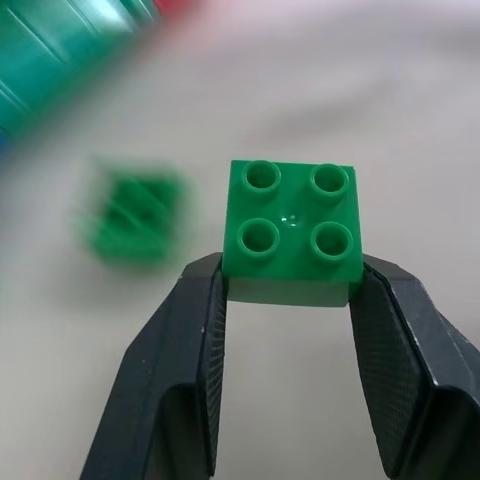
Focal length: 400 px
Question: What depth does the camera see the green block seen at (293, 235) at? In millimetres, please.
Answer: 91

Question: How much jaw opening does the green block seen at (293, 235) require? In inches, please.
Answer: 1.2

